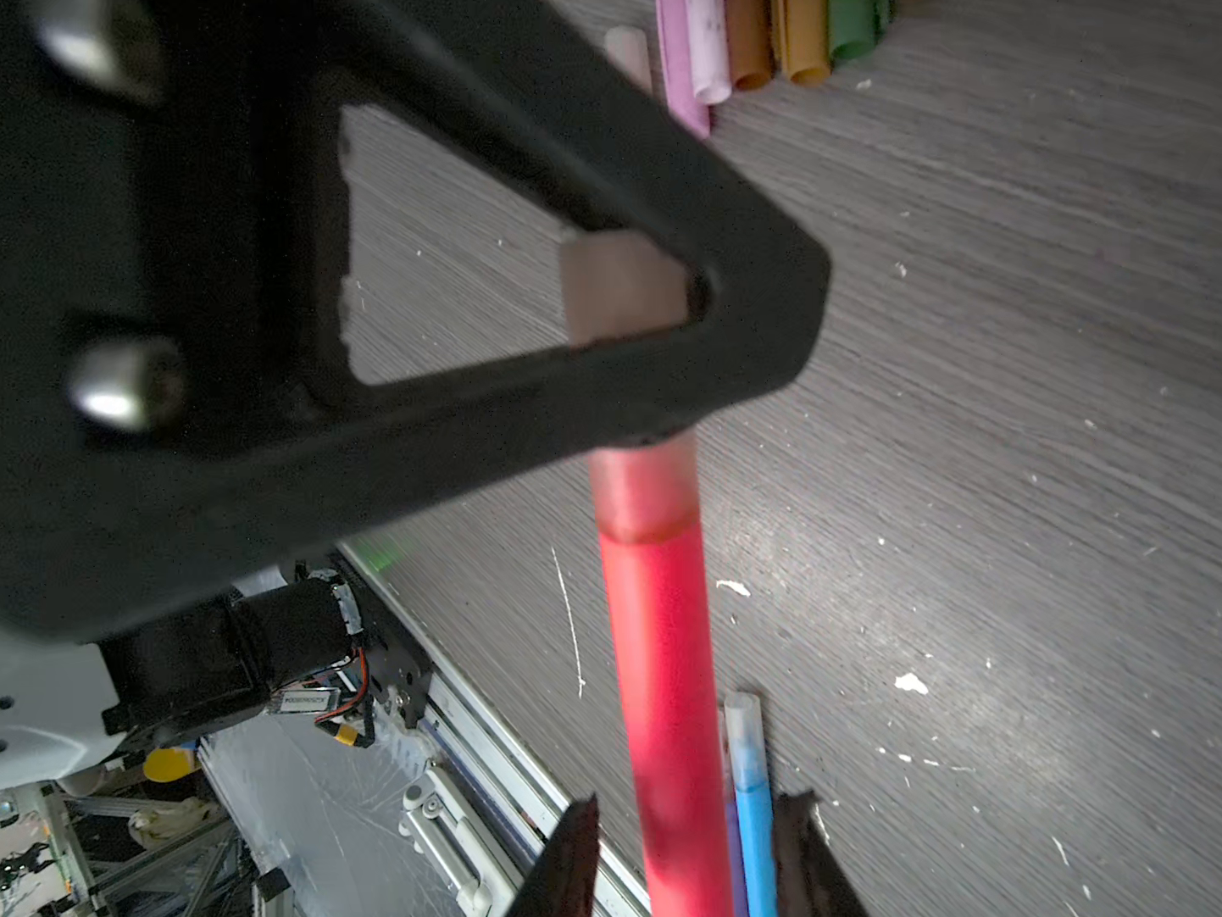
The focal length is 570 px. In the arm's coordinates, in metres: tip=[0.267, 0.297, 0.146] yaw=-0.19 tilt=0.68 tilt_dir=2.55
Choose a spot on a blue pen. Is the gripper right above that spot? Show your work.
Blue pen: at (743, 715)
Where the gripper would land: (683, 828)
Error right in the picture ≈ -0.059 m, ignoring height (the point only appears right of the landing spot because of the viewpoint)
Error up in the picture ≈ -0.063 m, ignoring height (the point only appears above the landing spot because of the viewpoint)
Picture right, in the arm's axes = (cos(yaw), sin(yaw)) = (cos(-0.19), sin(-0.19)) = (0.982, -0.189)
Picture up, in the arm's axes = (-sin(yaw), cos(yaw)) = (0.189, 0.982)
Move = error right × picture right + error up × picture up = -0.059 × (0.982, -0.189) + (-0.063) × (0.189, 0.982) = (-0.070, -0.051) m
Goal = tip + move = (0.267, 0.297) + (-0.070, -0.051) = (0.197, 0.246) m
Length of the move = √((-0.070)² + (-0.051)²) = 0.087 m
Lined up (within 0.02 m)? 0.087 ≥ 0.02, so no
